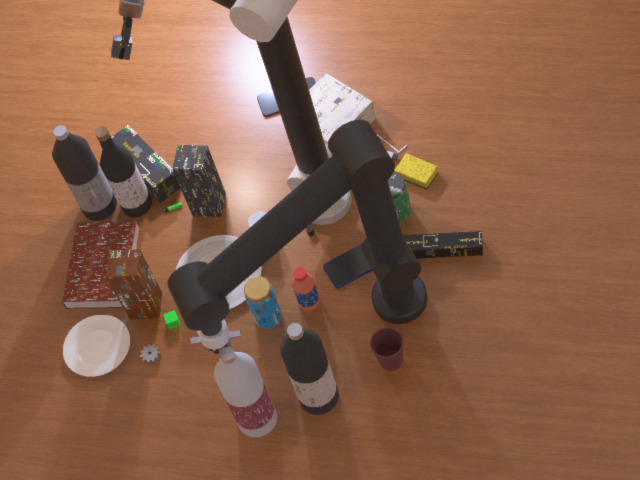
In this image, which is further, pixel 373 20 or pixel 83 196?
pixel 373 20

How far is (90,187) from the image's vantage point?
3.243 m

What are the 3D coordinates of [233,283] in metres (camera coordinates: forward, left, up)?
(2.704, 0.169, -0.085)

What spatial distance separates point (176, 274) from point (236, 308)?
44.9 centimetres

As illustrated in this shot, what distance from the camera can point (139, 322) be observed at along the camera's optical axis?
318.7cm

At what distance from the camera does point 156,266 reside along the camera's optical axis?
326.0 cm

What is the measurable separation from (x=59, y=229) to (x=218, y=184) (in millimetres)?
415

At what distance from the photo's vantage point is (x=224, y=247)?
324.7cm

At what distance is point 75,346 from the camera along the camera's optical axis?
3.171 metres

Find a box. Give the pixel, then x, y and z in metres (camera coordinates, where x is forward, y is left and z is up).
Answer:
[446,244], at (3.124, -0.285, -0.010)

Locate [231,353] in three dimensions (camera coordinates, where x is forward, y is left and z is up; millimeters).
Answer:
(2751, 175, -225)

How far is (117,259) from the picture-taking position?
3051 millimetres

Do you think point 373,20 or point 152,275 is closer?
point 152,275

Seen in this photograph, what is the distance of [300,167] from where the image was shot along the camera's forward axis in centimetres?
311.1

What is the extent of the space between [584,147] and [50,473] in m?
1.426

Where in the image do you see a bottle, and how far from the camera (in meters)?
(309, 370), 2.818 meters

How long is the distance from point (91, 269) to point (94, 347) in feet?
0.636

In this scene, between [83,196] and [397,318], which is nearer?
[397,318]

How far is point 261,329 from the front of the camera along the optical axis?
312.8cm
